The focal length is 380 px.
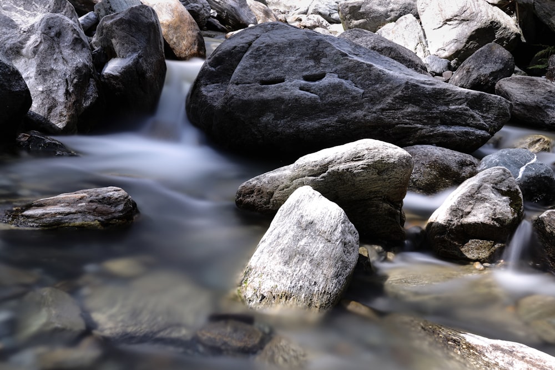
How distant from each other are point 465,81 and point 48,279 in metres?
9.61

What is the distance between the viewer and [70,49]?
627 centimetres

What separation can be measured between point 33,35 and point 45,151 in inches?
98.6

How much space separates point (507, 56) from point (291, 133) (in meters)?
6.85

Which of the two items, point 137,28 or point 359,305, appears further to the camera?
point 137,28

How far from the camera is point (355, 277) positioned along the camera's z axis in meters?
2.94

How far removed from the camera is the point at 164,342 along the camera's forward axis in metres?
2.05

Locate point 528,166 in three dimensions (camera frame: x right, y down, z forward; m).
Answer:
(3.19, -0.24, 4.87)

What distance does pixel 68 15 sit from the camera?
7848mm

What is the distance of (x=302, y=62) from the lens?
19.1 ft

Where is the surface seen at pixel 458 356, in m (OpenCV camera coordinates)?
(0.99, 0.94, 2.10)

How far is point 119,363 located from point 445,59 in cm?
1445

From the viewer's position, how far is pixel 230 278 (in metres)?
2.80

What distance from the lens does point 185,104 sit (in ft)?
24.1

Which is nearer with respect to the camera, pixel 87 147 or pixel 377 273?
pixel 377 273

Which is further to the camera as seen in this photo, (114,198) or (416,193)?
(416,193)

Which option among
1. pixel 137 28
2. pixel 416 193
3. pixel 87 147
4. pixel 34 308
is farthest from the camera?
pixel 137 28

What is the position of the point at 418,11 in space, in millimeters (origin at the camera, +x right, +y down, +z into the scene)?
(5828, -7196, 15875)

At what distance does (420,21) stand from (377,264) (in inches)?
598

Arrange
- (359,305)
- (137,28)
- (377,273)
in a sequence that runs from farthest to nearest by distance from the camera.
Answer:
(137,28) → (377,273) → (359,305)

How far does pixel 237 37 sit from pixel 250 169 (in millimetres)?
2658

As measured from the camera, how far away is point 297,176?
3496mm

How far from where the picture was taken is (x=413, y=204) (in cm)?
455
